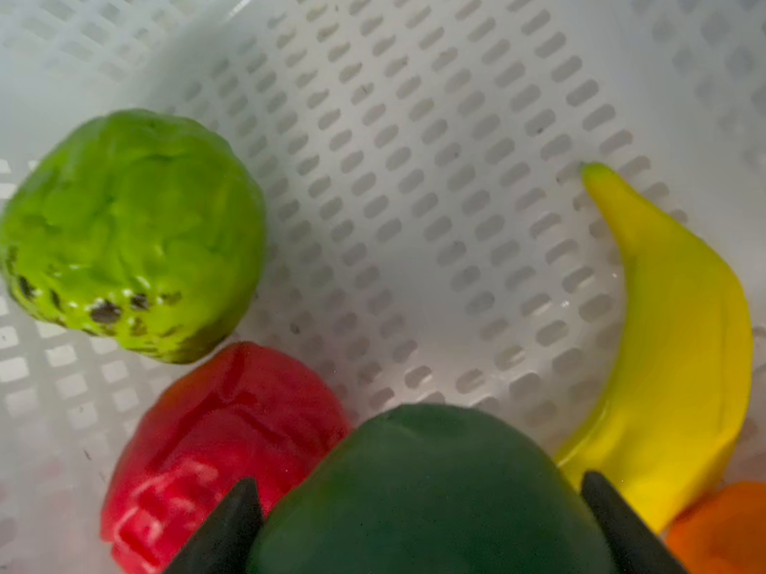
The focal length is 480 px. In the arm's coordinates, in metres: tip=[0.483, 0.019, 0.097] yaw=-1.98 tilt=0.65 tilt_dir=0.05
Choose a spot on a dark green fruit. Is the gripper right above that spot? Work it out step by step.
Dark green fruit: at (429, 532)
Spot straight below the gripper: (408, 493)
Gap right in the picture ≈ 0.012 m
Gap up in the picture ≈ 0.007 m, after correcting for the viewing angle (in raw pixels, the point is below the landing spot)
Picture right, in the arm's axes = (cos(yaw), sin(yaw)) = (cos(-1.98), sin(-1.98)) = (-0.398, -0.917)
Picture up, in the arm's axes = (-sin(yaw), cos(yaw)) = (0.917, -0.398)
Move = gap right × picture right + gap up × picture up = 0.012 × (-0.398, -0.917) + 0.007 × (0.917, -0.398) = (0.002, -0.014) m
Target = tip + move = (0.483, 0.019) + (0.002, -0.014) = (0.485, 0.005) m
Distance to move = √(0.002² + (-0.014)²) = 0.014 m
Lined up (within 0.02 m)? 0.014 < 0.02, so yes
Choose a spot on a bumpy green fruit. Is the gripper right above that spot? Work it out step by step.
Bumpy green fruit: at (132, 236)
Spot straight below the gripper: (408, 493)
Gap right in the picture ≈ -0.085 m
Gap up in the picture ≈ 0.049 m
Picture right, in the arm's axes = (cos(yaw), sin(yaw)) = (cos(-1.98), sin(-1.98)) = (-0.398, -0.917)
Picture up, in the arm's axes = (-sin(yaw), cos(yaw)) = (0.917, -0.398)
Move = gap right × picture right + gap up × picture up = -0.085 × (-0.398, -0.917) + 0.049 × (0.917, -0.398) = (0.079, 0.058) m
Target = tip + move = (0.483, 0.019) + (0.079, 0.058) = (0.562, 0.077) m
Distance to move = √(0.079² + 0.058²) = 0.098 m
Lined up (within 0.02 m)? 0.098 ≥ 0.02, so no
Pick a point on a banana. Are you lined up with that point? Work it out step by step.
Banana: at (671, 355)
Spot straight below the gripper: (408, 493)
Gap right in the picture ≈ 0.055 m
Gap up in the picture ≈ 0.022 m
Picture right, in the arm's axes = (cos(yaw), sin(yaw)) = (cos(-1.98), sin(-1.98)) = (-0.398, -0.917)
Picture up, in the arm's axes = (-sin(yaw), cos(yaw)) = (0.917, -0.398)
Move = gap right × picture right + gap up × picture up = 0.055 × (-0.398, -0.917) + 0.022 × (0.917, -0.398) = (-0.002, -0.059) m
Target = tip + move = (0.483, 0.019) + (-0.002, -0.059) = (0.481, -0.040) m
Distance to move = √((-0.002)² + (-0.059)²) = 0.059 m
Lined up (within 0.02 m)? 0.059 ≥ 0.02, so no
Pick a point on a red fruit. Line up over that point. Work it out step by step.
Red fruit: at (220, 445)
Spot straight below the gripper: (408, 493)
Gap right in the picture ≈ -0.054 m
Gap up in the picture ≈ -0.001 m
Picture right, in the arm's axes = (cos(yaw), sin(yaw)) = (cos(-1.98), sin(-1.98)) = (-0.398, -0.917)
Picture up, in the arm's axes = (-sin(yaw), cos(yaw)) = (0.917, -0.398)
Move = gap right × picture right + gap up × picture up = -0.054 × (-0.398, -0.917) + (-0.001) × (0.917, -0.398) = (0.021, 0.050) m
Target = tip + move = (0.483, 0.019) + (0.021, 0.050) = (0.504, 0.069) m
Distance to move = √(0.021² + 0.050²) = 0.054 m
Lined up already (within 0.02 m)? 0.054 ≥ 0.02, so no
